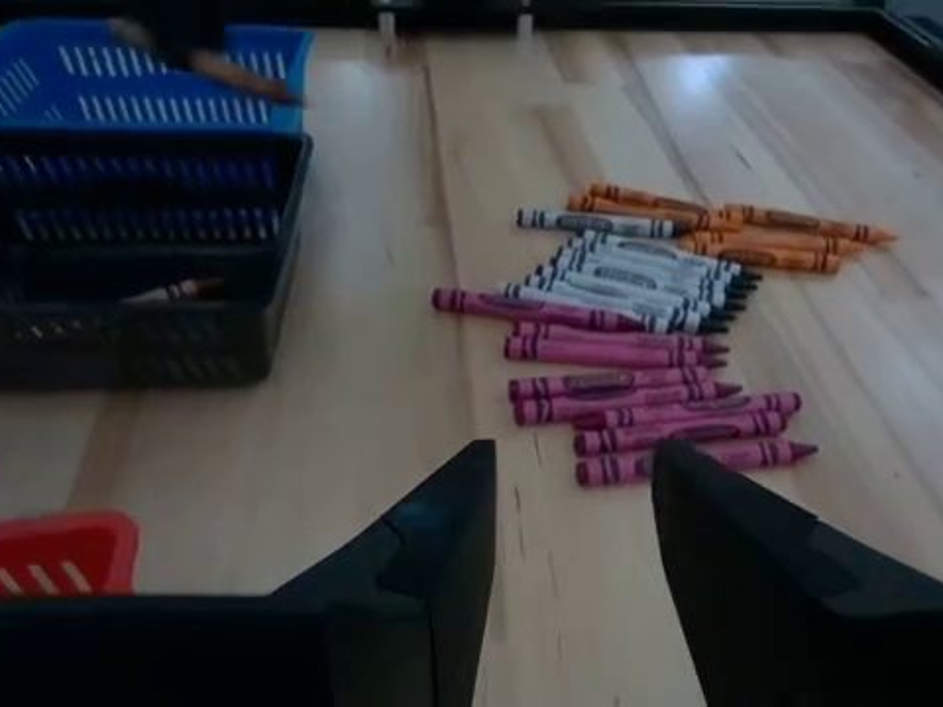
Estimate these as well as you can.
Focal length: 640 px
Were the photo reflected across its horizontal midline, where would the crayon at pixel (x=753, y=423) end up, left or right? Right.
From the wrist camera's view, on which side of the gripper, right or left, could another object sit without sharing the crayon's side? Left.
